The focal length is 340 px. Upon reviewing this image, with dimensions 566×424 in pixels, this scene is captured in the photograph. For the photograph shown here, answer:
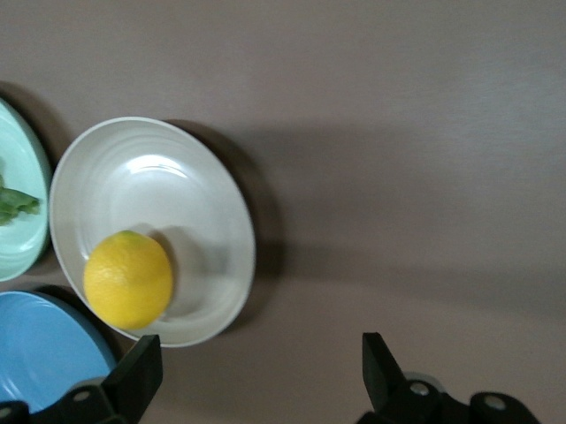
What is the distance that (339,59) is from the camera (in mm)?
232

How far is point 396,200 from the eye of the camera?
242 millimetres

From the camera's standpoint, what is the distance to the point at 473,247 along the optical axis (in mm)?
234

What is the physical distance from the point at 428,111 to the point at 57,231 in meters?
0.328

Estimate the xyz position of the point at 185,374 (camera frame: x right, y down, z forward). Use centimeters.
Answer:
(-9.9, 16.0, 33.7)

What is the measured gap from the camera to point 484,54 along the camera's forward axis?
0.680 ft

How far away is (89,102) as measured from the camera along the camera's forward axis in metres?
0.297

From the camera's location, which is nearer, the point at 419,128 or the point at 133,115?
the point at 419,128

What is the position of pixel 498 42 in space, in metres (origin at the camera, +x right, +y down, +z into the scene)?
(0.128, -0.103, 0.204)

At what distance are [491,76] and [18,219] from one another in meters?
0.442

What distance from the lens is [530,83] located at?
20.4cm

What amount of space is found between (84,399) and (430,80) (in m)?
0.239

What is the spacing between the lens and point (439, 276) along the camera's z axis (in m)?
0.245

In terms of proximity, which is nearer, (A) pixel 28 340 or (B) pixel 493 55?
(B) pixel 493 55

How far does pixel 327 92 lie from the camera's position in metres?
0.239

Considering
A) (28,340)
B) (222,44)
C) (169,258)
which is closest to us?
(222,44)

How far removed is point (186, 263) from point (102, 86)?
0.552 feet

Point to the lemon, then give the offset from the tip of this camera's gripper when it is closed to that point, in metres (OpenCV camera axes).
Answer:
(129,278), offset (-0.107, -0.010, 0.095)
